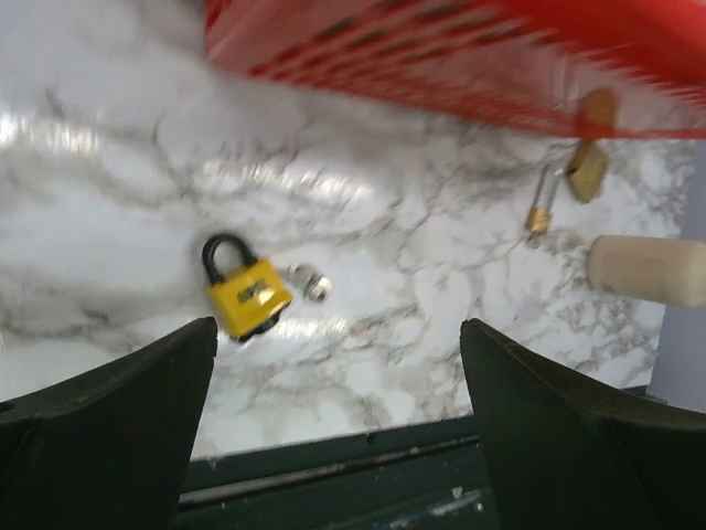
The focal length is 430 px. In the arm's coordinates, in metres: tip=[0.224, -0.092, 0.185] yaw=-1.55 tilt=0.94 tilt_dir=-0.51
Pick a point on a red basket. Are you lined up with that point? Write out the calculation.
Red basket: pixel (435, 44)
Where the gripper would land, going straight down: (210, 279)
Gap right in the image ≈ 0.046 m
Gap up in the image ≈ 0.103 m
Image right, in the arm's axes = (cos(yaw), sin(yaw)) = (cos(-1.55), sin(-1.55)) = (0.021, -1.000)
Image up, in the arm's axes = (-sin(yaw), cos(yaw)) = (1.000, 0.021)
Move = gap right × image right + gap up × image up = 0.046 × (0.021, -1.000) + 0.103 × (1.000, 0.021) = (0.104, -0.044) m
Target = tip + move = (0.224, -0.092) + (0.104, -0.044) = (0.328, -0.136) m
Distance to move = √(0.104² + (-0.044)²) = 0.113 m
Lined up (within 0.02 m)? 0.113 ≥ 0.02, so no
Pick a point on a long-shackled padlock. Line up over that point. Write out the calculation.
Long-shackled padlock: pixel (250, 297)
Where the gripper would land, going straight down: (210, 279)
Gap right in the image ≈ 0.023 m
Gap up in the image ≈ -0.012 m
Image right, in the arm's axes = (cos(yaw), sin(yaw)) = (cos(-1.55), sin(-1.55)) = (0.021, -1.000)
Image up, in the arm's axes = (-sin(yaw), cos(yaw)) = (1.000, 0.021)
Move = gap right × image right + gap up × image up = 0.023 × (0.021, -1.000) + (-0.012) × (1.000, 0.021) = (-0.012, -0.023) m
Target = tip + move = (0.224, -0.092) + (-0.012, -0.023) = (0.212, -0.115) m
Distance to move = √((-0.012)² + (-0.023)²) = 0.026 m
Lined up before moving (within 0.02 m)? 0.026 ≥ 0.02, so no
